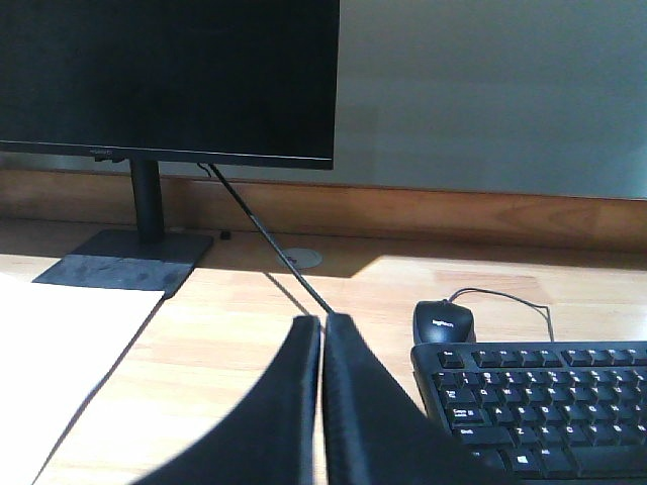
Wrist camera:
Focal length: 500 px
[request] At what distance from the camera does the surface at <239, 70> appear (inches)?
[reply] It's roughly 21.6 inches from the lens.
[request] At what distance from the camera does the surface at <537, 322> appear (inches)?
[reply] It's roughly 21.9 inches from the lens.
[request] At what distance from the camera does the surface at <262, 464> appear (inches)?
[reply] It's roughly 2.4 inches from the lens.
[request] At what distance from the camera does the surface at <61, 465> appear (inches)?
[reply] It's roughly 13.8 inches from the lens.
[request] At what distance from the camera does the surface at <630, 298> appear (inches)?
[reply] It's roughly 23.7 inches from the lens.
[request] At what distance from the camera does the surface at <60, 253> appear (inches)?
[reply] It's roughly 26.7 inches from the lens.
